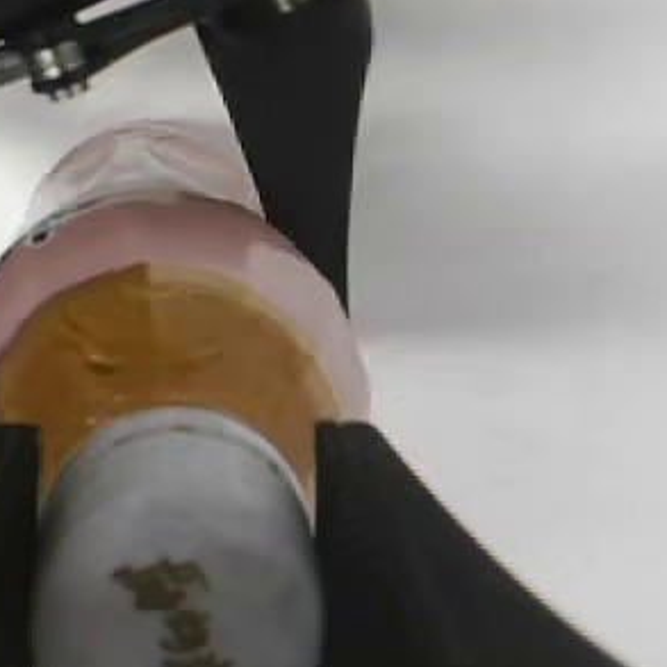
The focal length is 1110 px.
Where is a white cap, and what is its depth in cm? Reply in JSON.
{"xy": [178, 604], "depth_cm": 10.6}
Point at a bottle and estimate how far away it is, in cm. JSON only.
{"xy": [174, 351], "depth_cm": 14.3}
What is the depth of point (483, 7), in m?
0.314
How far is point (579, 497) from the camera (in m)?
0.345
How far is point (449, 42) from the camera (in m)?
0.316
